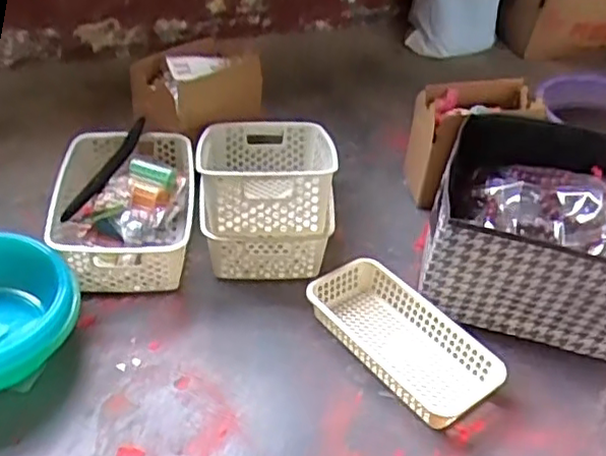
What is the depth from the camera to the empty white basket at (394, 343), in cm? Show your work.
Edges: (331, 271), (476, 404)
Actual size across the line of sight: about 26.4 cm
Size in pixels = sqrt((476 - 331)^2 + (404 - 271)^2) = 197 px
Focal length: about 650 px
Distance = focal length * actual size / size in pixels = 650 * 26.4 / 197 = 87.1 cm
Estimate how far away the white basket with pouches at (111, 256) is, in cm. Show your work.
Edges: (118, 130), (118, 292)
Actual size across the line of sight: about 25.2 cm
Size in pixels = 292 - 130 = 162 px
Distance = focal length * actual size / size in pixels = 650 * 25.2 / 162 = 101.1 cm
